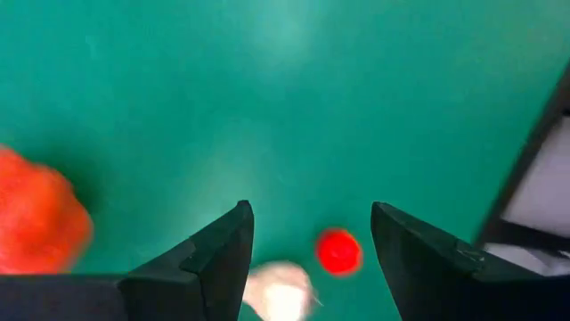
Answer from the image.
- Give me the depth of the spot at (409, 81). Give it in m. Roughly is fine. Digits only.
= 0.21
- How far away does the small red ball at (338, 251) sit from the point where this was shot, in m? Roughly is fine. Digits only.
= 0.21
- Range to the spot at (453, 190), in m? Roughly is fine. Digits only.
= 0.24
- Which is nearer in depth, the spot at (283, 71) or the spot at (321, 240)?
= spot at (283, 71)
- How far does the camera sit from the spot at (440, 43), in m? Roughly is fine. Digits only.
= 0.20
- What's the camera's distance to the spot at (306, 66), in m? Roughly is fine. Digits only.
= 0.19
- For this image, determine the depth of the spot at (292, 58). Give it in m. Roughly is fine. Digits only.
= 0.19
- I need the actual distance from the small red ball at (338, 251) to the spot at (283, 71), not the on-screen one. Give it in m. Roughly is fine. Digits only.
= 0.13
